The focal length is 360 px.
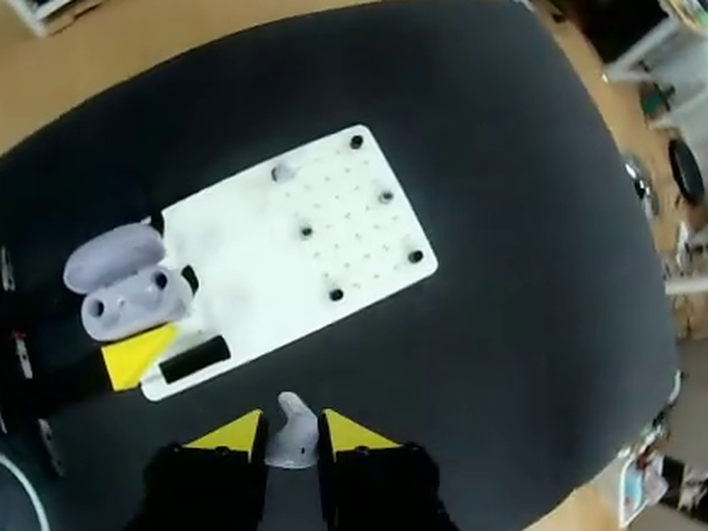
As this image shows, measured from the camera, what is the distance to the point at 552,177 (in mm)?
373

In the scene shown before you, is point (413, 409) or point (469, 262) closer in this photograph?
point (413, 409)

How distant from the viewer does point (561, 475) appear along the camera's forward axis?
13.06 inches

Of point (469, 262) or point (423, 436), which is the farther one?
point (469, 262)

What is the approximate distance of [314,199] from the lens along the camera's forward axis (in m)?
0.320

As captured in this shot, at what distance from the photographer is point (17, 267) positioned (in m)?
0.269

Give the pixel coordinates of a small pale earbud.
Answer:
[289,440]

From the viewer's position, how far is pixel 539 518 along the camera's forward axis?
322 mm

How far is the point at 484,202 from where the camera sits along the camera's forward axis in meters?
0.352

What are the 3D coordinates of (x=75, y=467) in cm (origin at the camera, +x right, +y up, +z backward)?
(-28.9, -21.5, -25.0)

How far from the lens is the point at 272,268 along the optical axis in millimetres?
306

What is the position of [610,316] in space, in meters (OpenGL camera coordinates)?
(0.326, -0.057, -0.365)

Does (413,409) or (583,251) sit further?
(583,251)

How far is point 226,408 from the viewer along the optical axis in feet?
0.948

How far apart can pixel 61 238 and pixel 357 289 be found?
0.310 metres

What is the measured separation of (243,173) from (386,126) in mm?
150

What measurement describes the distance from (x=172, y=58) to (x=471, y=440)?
52.9 cm

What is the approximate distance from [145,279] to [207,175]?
0.686 ft
